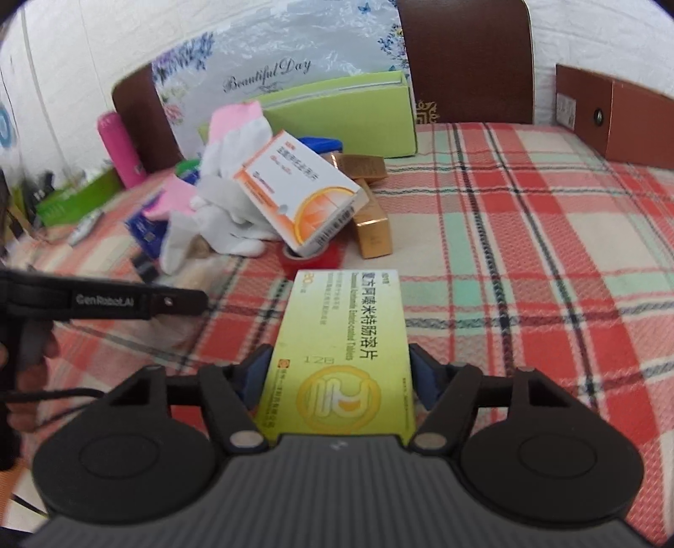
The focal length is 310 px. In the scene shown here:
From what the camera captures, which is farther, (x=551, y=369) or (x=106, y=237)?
(x=106, y=237)

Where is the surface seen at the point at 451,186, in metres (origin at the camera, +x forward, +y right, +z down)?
(0.297, 0.116, -0.088)

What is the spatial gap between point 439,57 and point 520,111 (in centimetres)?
16.0

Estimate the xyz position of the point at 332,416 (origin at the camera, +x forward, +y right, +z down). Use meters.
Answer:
(0.104, -0.002, 0.052)

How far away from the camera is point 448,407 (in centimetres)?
6.9

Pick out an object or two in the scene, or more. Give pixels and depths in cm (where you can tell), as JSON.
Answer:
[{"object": "yellow-green medicine box", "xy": [346, 337], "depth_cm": 13.6}, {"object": "pink bottle", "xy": [118, 147], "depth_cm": 53.1}, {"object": "brown carton", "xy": [610, 118]}]

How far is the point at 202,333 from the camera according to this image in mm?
210

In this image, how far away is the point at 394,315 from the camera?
0.14 m

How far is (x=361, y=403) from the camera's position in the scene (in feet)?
0.35

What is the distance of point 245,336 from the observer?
201mm

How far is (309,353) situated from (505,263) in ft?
0.52

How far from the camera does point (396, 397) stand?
0.11 meters

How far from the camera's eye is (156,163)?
616 millimetres

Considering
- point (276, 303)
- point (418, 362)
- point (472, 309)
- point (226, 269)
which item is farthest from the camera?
point (226, 269)

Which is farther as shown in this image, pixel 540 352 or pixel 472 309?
pixel 472 309

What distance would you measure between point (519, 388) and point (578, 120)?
474 millimetres

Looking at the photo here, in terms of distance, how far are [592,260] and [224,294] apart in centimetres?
29.6

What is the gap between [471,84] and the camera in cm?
40.0
